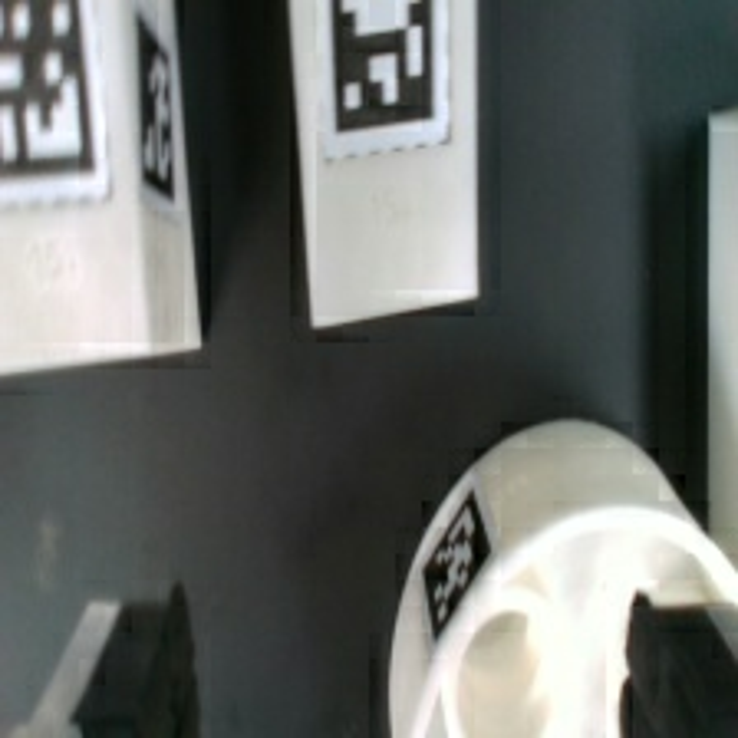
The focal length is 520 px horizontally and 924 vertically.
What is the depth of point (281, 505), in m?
0.154
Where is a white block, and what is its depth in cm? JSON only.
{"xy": [390, 172], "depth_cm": 10.5}
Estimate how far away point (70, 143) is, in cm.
10.0
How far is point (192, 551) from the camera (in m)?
0.155
